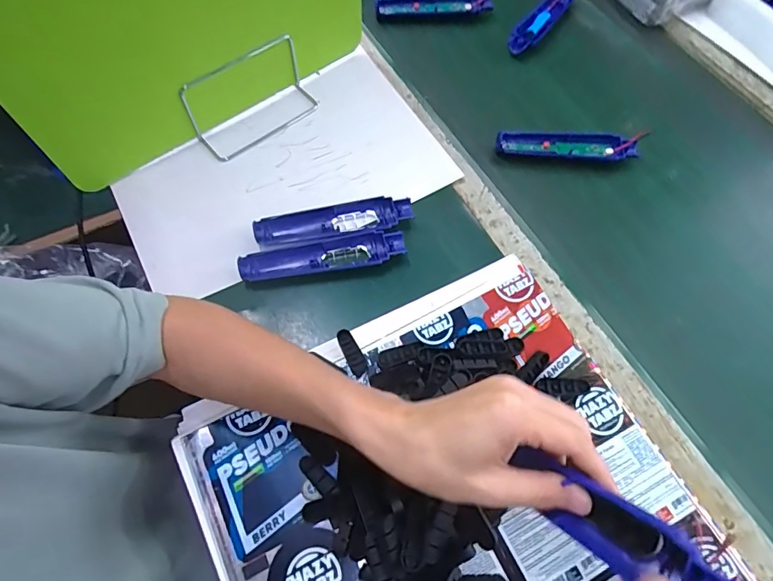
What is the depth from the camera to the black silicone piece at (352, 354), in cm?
44.4
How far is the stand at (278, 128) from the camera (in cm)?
54.4
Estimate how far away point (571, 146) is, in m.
0.563
